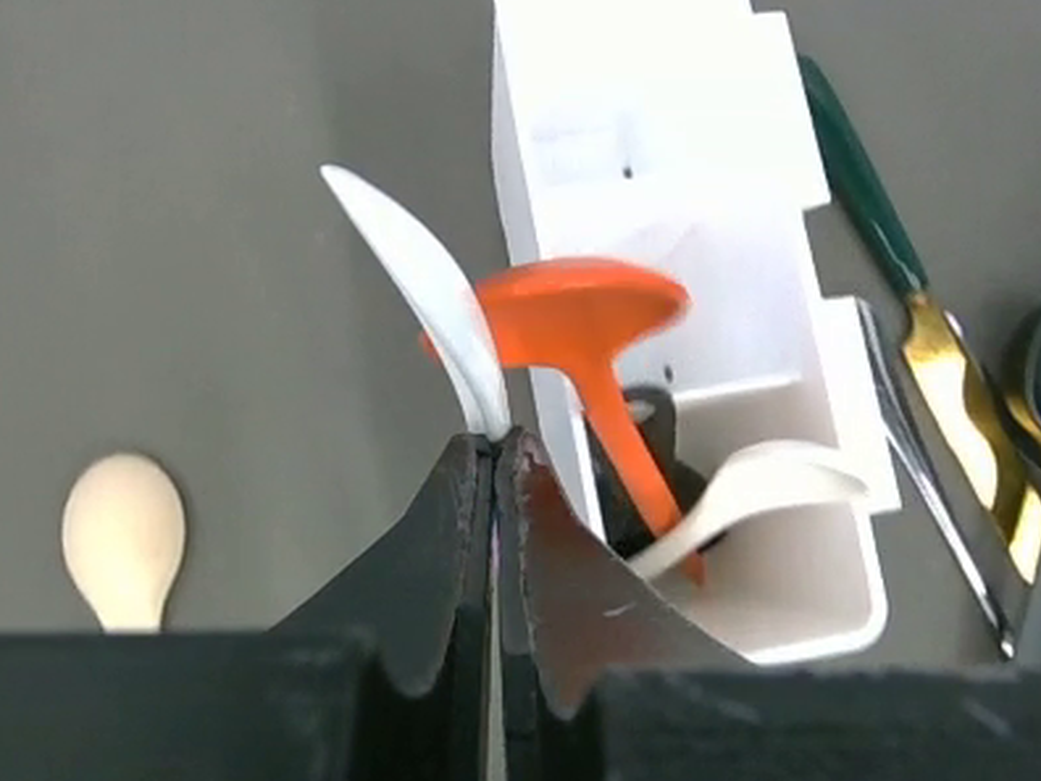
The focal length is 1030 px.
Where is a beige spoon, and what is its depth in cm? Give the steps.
Location: (122, 521)
Opposite edges: (65, 546), (186, 539)
Size in pixels = sqrt((186 - 65)**2 + (546 - 539)**2) = 121 px
True size ~ 3.3 cm
Depth = focal length * true size / size in pixels = 1030 * 3.3 / 121 = 28.1 cm
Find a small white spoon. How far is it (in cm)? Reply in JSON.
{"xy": [782, 472], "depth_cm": 19.5}
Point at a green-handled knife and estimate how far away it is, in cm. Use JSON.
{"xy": [952, 379], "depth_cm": 30.4}
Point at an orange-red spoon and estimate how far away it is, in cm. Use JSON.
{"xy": [566, 314], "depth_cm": 16.4}
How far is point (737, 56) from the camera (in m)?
0.210
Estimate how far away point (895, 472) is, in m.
0.302
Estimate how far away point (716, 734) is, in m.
0.032
